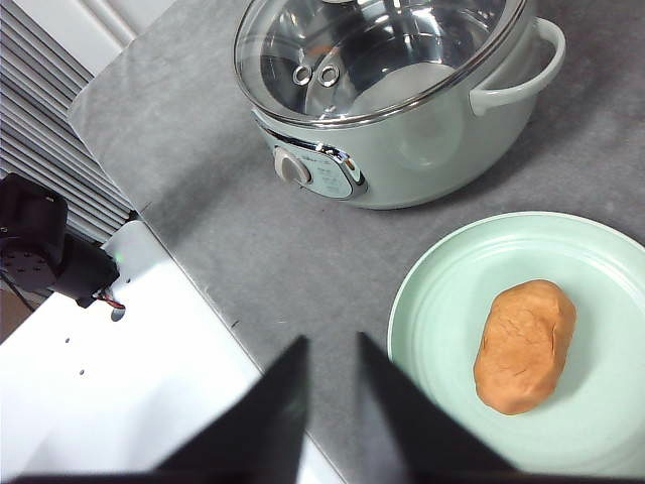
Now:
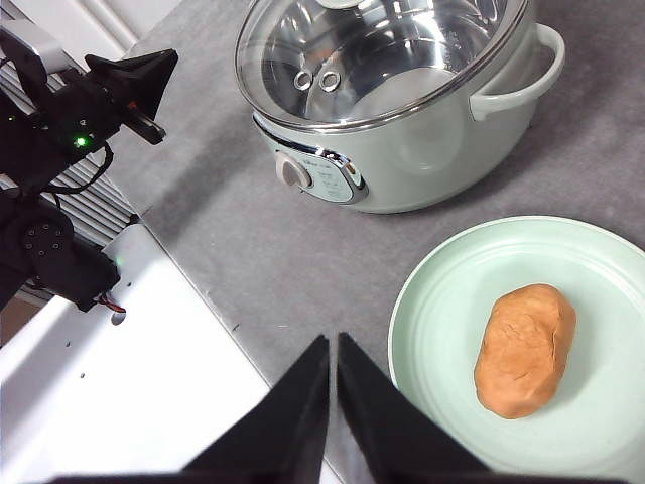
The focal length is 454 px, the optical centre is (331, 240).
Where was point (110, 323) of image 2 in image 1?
[109, 319]
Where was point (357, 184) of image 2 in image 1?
[356, 179]
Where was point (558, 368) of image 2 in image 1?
[558, 364]
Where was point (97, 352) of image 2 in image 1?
[96, 348]
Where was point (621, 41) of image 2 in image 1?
[621, 36]
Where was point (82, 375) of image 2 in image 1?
[81, 372]
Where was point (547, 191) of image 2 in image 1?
[547, 186]
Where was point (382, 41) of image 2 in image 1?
[382, 36]
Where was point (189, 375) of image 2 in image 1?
[189, 371]
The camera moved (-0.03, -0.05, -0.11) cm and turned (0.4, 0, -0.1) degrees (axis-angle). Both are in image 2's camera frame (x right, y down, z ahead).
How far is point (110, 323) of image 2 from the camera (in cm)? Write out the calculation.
Match in image 1: (109, 319)
Lens distortion: small
Corrected for the turn = (109, 319) rotated by (-0.4, 0, 0.1) degrees = (109, 322)
Shift in x = 109 - 110 = -1 px, too small to triangulate
Depth: about 50.5 cm
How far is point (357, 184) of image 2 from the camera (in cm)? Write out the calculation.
Match in image 1: (356, 179)
Lens distortion: small
Corrected for the turn = (356, 179) rotated by (-0.4, 0, 0.1) degrees = (356, 182)
Shift in y = 182 - 184 = -2 px, too small to triangulate
Depth: about 36.4 cm
